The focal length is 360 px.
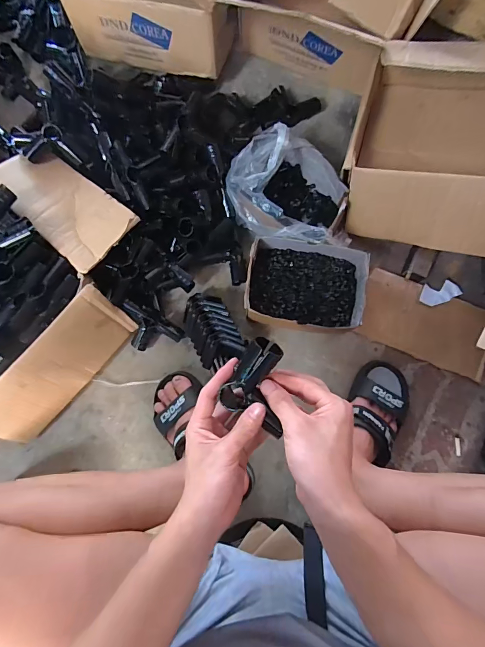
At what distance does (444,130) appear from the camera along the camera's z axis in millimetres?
725

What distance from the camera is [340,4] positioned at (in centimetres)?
69.5

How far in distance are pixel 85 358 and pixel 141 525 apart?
1.012 feet

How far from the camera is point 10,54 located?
80.5 centimetres

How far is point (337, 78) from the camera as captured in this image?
2.610ft

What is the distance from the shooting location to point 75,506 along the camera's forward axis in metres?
0.454

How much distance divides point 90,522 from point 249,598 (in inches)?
8.41

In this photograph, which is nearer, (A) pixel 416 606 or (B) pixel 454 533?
(A) pixel 416 606

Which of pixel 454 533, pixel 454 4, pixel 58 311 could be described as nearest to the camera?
pixel 454 533

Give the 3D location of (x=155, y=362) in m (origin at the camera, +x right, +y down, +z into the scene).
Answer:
(-0.173, 0.078, 0.726)

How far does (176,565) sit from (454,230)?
0.660 metres

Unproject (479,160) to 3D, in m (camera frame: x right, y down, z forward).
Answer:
(0.466, -0.319, 0.714)

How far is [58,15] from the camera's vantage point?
0.807m

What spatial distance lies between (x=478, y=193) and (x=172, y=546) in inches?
26.82

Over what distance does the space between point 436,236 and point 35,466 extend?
2.778 ft

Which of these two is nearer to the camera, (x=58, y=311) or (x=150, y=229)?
(x=58, y=311)

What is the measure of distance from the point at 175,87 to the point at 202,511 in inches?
32.42

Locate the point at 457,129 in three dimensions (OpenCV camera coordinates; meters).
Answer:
(0.420, -0.379, 0.709)

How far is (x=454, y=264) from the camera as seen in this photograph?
2.450 feet

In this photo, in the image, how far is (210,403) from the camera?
15.32 inches

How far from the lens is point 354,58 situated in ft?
2.485

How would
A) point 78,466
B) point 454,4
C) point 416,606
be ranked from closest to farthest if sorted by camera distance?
point 416,606 < point 78,466 < point 454,4
